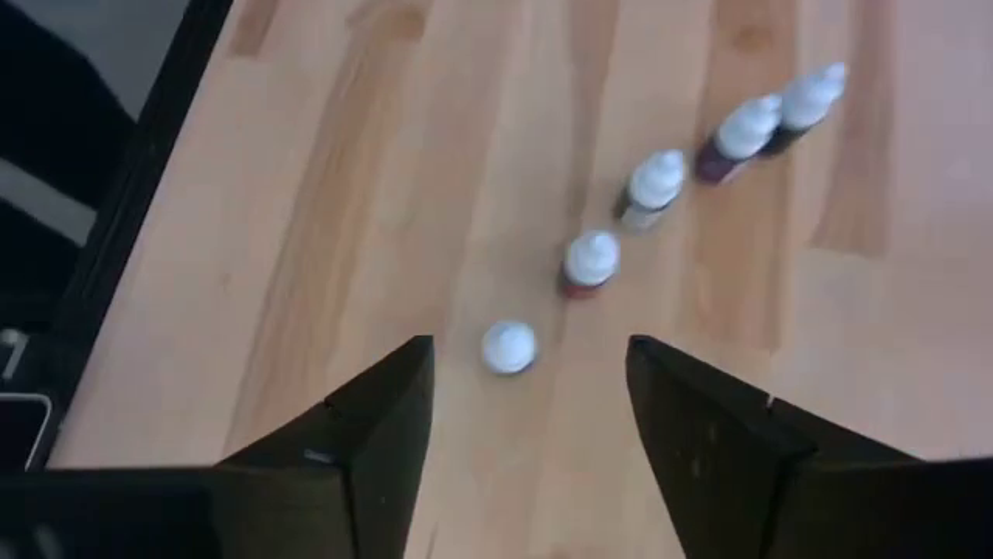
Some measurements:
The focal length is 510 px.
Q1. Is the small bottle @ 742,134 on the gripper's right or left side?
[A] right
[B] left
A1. [A] right

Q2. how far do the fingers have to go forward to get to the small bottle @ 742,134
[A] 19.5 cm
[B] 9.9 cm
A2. [B] 9.9 cm

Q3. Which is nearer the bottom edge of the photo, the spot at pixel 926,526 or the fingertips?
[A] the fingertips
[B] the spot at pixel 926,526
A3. [B] the spot at pixel 926,526

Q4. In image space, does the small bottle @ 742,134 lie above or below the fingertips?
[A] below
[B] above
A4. [B] above

